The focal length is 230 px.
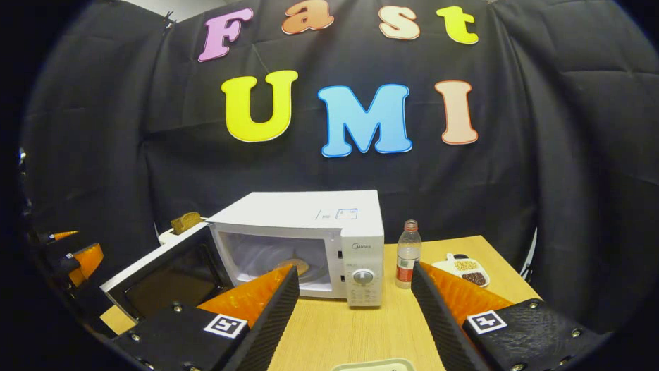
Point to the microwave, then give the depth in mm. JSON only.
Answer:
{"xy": [323, 219], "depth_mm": 467}

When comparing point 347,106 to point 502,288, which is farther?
point 347,106

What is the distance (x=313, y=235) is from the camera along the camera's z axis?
0.440m

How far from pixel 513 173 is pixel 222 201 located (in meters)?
1.240

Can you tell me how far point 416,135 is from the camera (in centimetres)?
76.9

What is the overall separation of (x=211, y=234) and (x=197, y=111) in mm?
656

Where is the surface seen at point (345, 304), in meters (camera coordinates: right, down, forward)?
(0.030, 0.331, 0.482)

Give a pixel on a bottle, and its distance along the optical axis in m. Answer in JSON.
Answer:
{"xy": [407, 254], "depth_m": 0.485}

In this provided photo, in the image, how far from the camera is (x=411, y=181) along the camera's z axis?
31.49 inches

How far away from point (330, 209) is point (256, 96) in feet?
2.020

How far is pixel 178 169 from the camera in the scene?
0.828 m

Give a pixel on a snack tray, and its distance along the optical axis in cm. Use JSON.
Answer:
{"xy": [464, 269], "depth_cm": 51.9}

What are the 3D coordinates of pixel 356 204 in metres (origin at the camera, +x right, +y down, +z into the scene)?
(0.066, 0.052, 0.542)

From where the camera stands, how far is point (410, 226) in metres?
0.483

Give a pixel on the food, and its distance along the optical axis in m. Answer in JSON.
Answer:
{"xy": [302, 267], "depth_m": 0.568}

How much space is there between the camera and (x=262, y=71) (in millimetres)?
780

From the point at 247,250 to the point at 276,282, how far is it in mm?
482

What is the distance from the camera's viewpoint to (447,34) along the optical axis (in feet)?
2.205

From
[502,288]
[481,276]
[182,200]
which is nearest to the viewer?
[502,288]

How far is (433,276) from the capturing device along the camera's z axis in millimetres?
116
